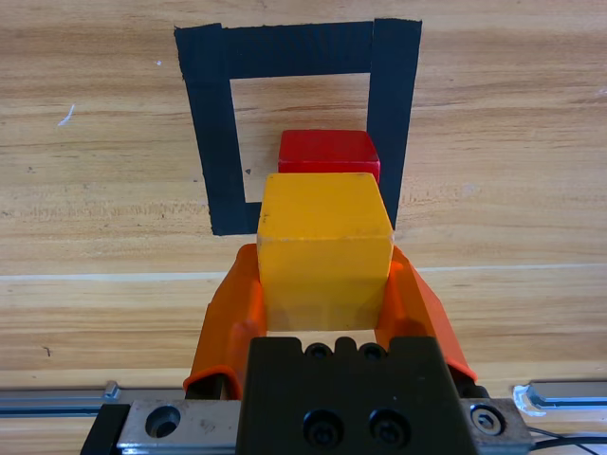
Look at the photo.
1. Which one's further back, the point at column 343, row 372 or the point at column 586, row 330?
Farther: the point at column 586, row 330
2. Say the depth of the point at column 313, row 308. Report lengths in centimetres. Roughly is fine.
12 cm, roughly.
3. Which is the more distant of the point at column 504, row 372 and the point at column 597, row 270?
The point at column 504, row 372 lies farther out.
